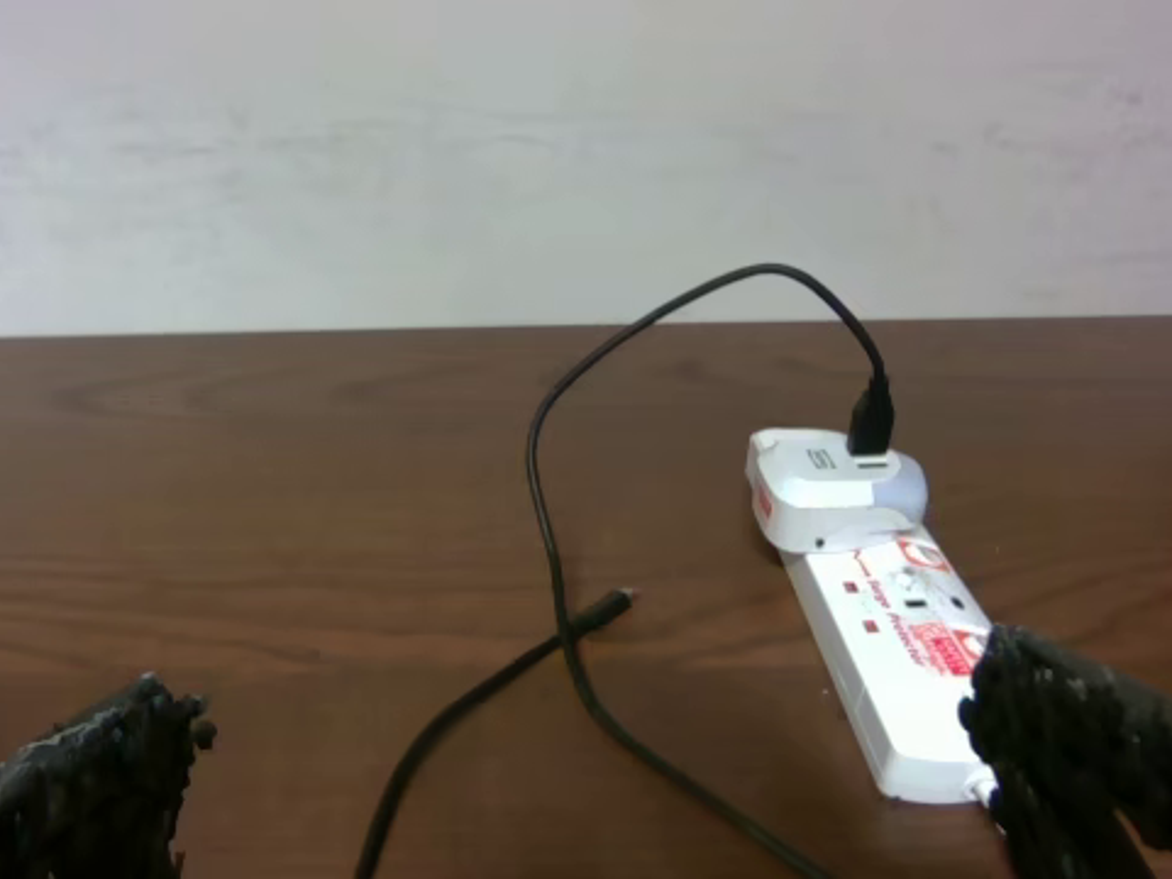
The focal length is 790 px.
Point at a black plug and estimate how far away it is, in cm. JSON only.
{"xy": [872, 426], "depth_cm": 33.9}
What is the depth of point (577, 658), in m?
0.32
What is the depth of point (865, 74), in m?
0.52
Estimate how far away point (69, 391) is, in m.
0.53
